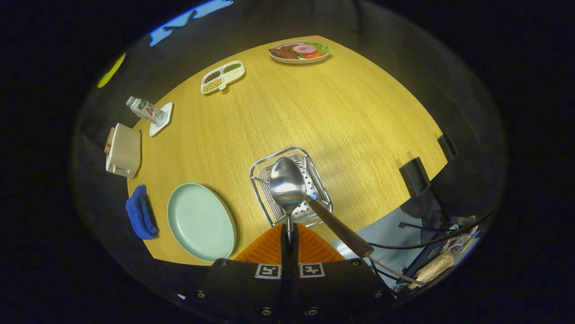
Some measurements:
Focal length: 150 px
Judging by depth only, is the spot at pixel (288, 72) nearer to the viewer than the spot at pixel (380, 102)? -> no
Less than 20 cm between the lens and the worktop @ (314, 112)? -> no
which is nearer, the spot at pixel (192, 147) or the spot at pixel (394, 117) -> spot at pixel (394, 117)
Please report the distance between the lens and the spot at pixel (397, 226). In cm, please. Round it. Number only. -> 90
how far away is the spot at pixel (394, 117) from the worktop @ (314, 112)
In cm, please. Round it. Number only. -> 20
